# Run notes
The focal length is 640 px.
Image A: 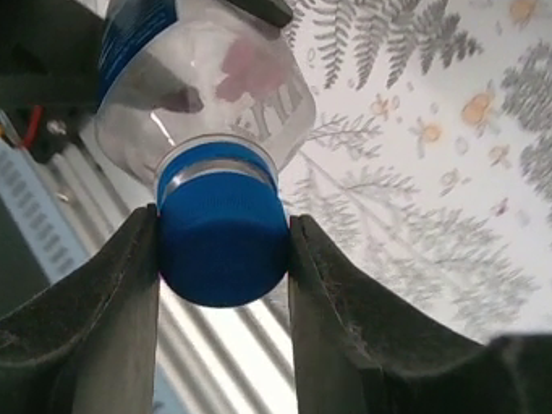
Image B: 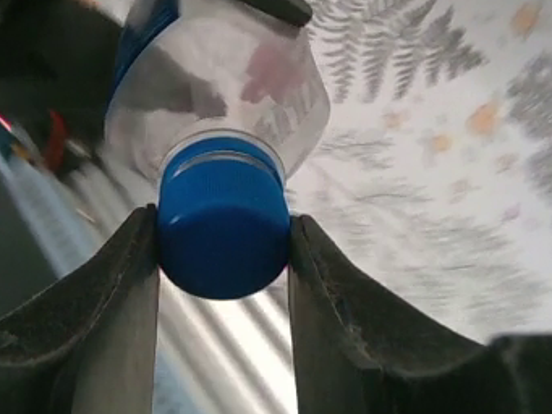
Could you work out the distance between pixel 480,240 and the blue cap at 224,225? around 10.1 in
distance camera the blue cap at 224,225 around 5.3 in
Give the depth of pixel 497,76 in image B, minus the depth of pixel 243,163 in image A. 8.1 in
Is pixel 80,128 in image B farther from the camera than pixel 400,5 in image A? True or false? true
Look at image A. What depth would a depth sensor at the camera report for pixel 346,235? around 14.8 in
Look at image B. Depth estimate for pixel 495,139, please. around 14.0 in
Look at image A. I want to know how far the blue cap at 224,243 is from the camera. around 5.3 in
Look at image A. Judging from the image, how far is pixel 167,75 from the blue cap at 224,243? around 2.2 in
